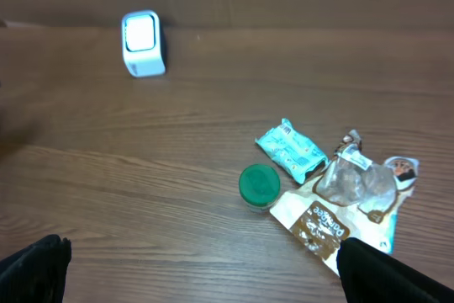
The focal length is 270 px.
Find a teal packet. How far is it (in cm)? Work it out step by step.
Location: (288, 147)
Edge pixels: (270, 129), (312, 171)
Apparent size = sqrt((312 - 270)^2 + (171 - 129)^2) = 59 px
True size: about 11.5 cm
Depth = focal length * true size / apparent size = 270 * 11.5 / 59 = 52.6 cm
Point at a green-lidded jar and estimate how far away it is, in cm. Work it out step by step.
Location: (258, 179)
Edge pixels: (239, 188), (279, 188)
Apparent size = 279 - 239 = 40 px
True size: about 6.2 cm
Depth = focal length * true size / apparent size = 270 * 6.2 / 40 = 41.9 cm
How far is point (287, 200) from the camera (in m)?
0.451
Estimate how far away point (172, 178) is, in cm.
55.0
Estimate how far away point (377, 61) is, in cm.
57.1
